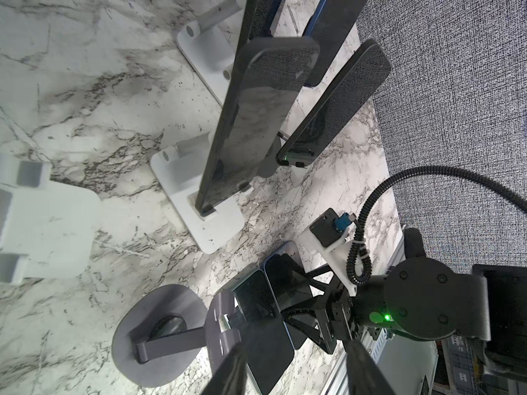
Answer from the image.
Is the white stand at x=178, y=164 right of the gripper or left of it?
left
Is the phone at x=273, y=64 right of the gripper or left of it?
left
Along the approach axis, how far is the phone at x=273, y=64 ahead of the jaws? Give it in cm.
8.8
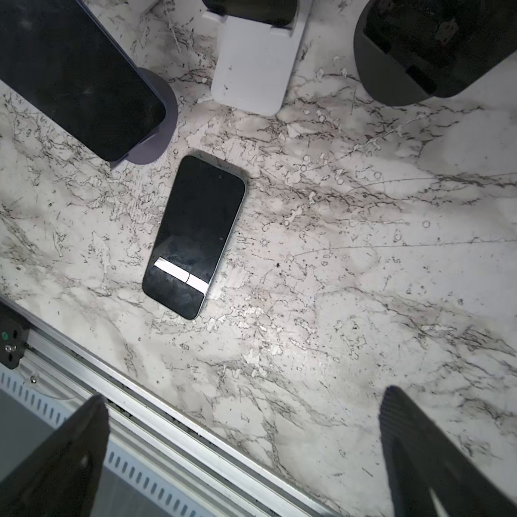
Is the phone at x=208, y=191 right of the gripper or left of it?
left
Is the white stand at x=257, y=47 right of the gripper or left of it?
right
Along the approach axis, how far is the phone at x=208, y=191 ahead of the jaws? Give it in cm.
20.5
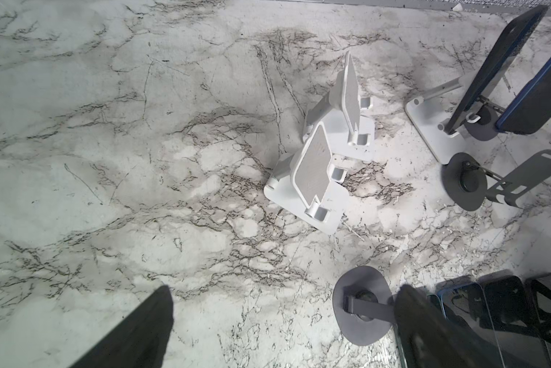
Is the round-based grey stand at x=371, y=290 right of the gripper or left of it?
right
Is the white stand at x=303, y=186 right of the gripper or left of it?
right
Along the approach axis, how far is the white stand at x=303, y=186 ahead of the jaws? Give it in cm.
13.7
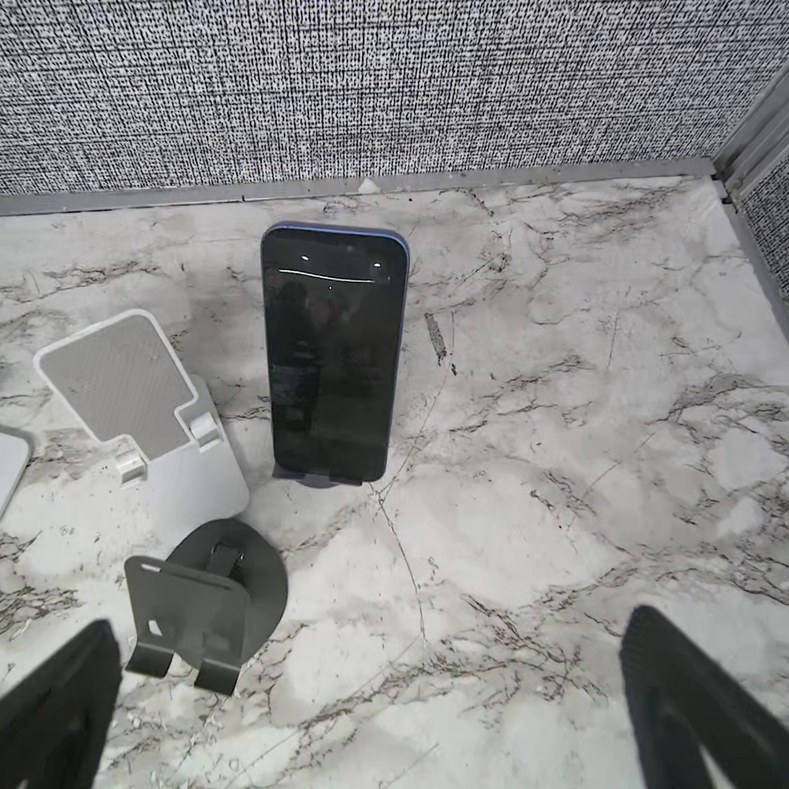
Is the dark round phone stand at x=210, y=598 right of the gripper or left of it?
left
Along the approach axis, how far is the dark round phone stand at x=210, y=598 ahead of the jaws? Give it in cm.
8.4
